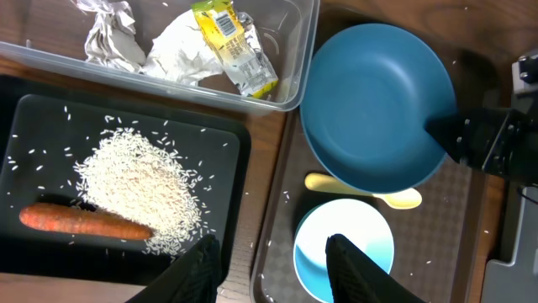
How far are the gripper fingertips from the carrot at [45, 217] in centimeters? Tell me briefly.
I estimate 30.1 cm.
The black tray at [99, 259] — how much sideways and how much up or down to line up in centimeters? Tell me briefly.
You'd go 19.3 cm to the left and 17.1 cm down.
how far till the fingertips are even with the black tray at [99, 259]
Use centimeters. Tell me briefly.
I'd say 14.9 cm.
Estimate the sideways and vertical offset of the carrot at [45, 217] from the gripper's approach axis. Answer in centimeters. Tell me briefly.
Go 23.4 cm to the left and 11.3 cm down.
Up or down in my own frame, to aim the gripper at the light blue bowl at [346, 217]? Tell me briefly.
It's down in the gripper's frame.
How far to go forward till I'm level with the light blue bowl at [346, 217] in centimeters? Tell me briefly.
19.8 cm forward.
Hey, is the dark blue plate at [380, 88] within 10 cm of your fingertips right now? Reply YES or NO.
NO
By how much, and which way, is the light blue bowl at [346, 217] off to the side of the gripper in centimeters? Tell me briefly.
Approximately 9.4 cm to the right.
